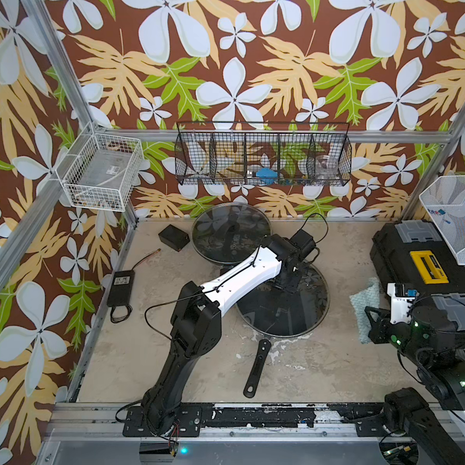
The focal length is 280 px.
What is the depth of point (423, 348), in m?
0.523
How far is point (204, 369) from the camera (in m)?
0.847
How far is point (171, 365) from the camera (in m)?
0.592
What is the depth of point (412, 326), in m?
0.551
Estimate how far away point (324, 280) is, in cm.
94.2
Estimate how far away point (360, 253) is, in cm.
112.5
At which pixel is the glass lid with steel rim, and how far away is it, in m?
(278, 311), 0.942 m
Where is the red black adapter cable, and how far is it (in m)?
(130, 313), 0.955 m
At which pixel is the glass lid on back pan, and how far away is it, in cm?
(224, 233), 95.4 cm
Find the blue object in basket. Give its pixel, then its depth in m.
(267, 175), 0.959 m
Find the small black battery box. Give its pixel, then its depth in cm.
(176, 239), 110.9 cm
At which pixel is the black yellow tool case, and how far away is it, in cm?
(414, 252), 89.7 cm
